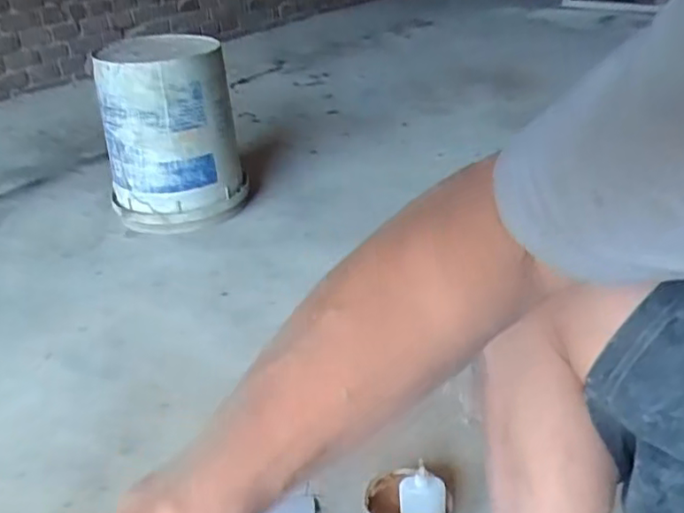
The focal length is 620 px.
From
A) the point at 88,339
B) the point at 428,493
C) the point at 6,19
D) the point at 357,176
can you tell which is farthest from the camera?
the point at 6,19

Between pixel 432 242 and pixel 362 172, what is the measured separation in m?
1.318

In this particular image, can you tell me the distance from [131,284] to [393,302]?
1006 millimetres

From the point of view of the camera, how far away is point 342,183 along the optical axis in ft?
5.009

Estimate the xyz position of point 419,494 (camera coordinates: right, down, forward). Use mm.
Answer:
(88, 268, 702)

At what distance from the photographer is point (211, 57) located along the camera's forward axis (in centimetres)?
127.8

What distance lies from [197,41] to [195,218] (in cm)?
37.8

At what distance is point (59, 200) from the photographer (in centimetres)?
152.2

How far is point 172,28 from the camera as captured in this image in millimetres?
2571

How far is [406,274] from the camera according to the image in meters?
0.281

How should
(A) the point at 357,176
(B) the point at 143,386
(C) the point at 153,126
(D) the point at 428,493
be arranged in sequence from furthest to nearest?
(A) the point at 357,176 → (C) the point at 153,126 → (B) the point at 143,386 → (D) the point at 428,493

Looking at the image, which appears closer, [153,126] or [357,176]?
[153,126]

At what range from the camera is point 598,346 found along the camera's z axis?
44.3 cm

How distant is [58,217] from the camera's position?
4.745 feet

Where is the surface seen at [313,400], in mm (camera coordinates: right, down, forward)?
(-13, 64, 279)

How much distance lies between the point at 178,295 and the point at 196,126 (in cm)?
36.0

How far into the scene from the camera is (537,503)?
0.467m

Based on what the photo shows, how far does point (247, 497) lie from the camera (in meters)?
0.269

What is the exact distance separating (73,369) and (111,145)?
531 mm

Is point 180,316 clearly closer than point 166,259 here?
Yes

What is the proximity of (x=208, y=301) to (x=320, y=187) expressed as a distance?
18.85 inches

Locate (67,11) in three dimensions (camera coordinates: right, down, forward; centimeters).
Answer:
(-97.6, -87.0, 222.0)
